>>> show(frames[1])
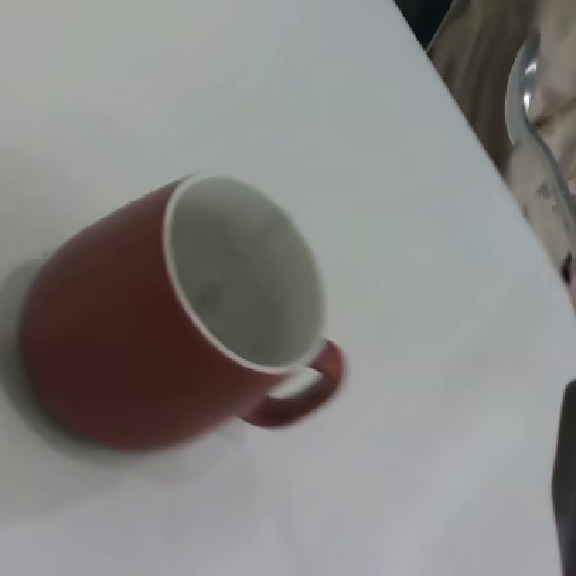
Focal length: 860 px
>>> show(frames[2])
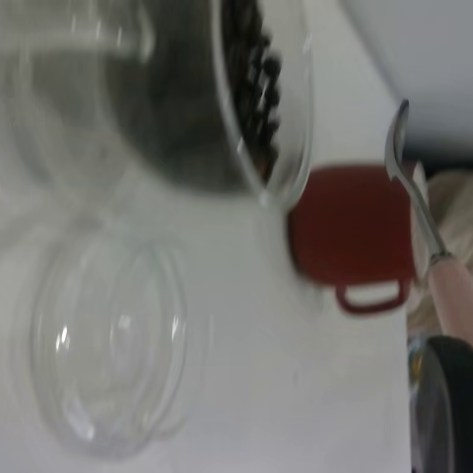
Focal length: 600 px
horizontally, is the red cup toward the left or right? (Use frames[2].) Right
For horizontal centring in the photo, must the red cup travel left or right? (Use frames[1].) Right
